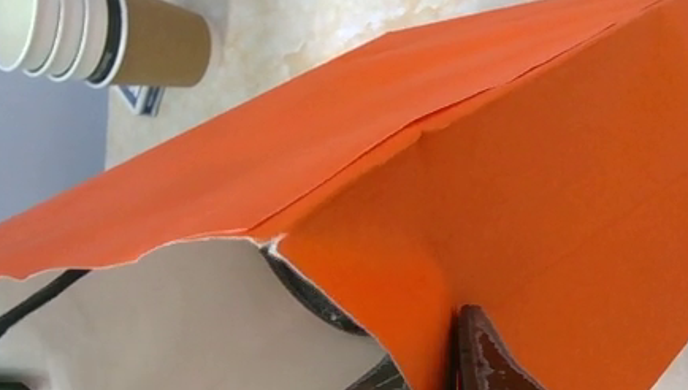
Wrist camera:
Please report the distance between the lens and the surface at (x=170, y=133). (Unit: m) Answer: 0.701
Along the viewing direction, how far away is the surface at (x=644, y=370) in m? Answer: 0.190
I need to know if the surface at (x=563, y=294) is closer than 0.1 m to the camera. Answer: no
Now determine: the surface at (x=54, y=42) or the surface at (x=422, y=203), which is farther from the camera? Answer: surface at (x=54, y=42)
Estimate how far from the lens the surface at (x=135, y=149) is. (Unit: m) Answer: 0.750
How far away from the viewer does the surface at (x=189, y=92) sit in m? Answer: 0.675
